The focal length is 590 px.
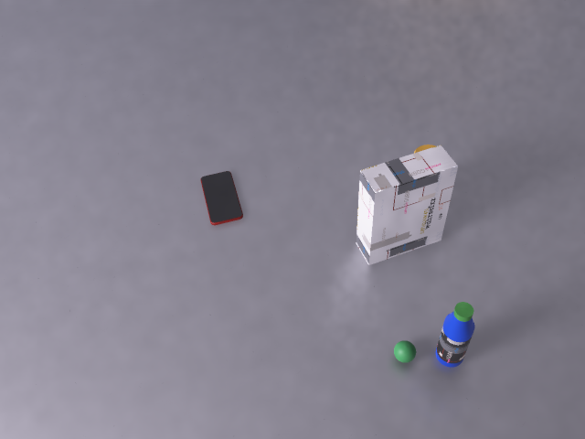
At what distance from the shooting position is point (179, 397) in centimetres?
105.8

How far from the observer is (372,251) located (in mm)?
1192

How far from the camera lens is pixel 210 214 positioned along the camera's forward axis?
132.7cm

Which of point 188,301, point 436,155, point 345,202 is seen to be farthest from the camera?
point 345,202

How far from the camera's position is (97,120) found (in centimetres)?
157.7

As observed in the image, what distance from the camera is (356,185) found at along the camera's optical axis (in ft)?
4.51

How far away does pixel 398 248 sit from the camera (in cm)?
121.8

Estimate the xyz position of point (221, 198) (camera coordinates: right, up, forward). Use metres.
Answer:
(-0.164, 0.048, 1.356)

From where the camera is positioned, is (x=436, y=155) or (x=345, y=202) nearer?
(x=436, y=155)

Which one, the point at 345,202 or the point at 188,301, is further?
the point at 345,202

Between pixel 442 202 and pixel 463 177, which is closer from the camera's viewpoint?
pixel 442 202

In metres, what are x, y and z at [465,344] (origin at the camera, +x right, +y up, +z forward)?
(0.296, -0.213, 1.010)

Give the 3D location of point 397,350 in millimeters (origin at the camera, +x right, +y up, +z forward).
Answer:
(189, -237, 1062)

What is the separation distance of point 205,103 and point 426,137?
1.958 feet

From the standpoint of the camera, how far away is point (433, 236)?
1234 mm

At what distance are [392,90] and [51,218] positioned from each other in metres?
0.93

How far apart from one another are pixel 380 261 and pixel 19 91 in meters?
1.17

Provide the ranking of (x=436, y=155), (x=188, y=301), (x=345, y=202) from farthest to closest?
(x=345, y=202) → (x=188, y=301) → (x=436, y=155)

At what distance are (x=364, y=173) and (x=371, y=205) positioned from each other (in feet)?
0.20

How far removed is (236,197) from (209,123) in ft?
0.94

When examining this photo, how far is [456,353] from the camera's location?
1030mm

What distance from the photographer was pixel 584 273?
1188mm

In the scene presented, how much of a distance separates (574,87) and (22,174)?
1442 millimetres
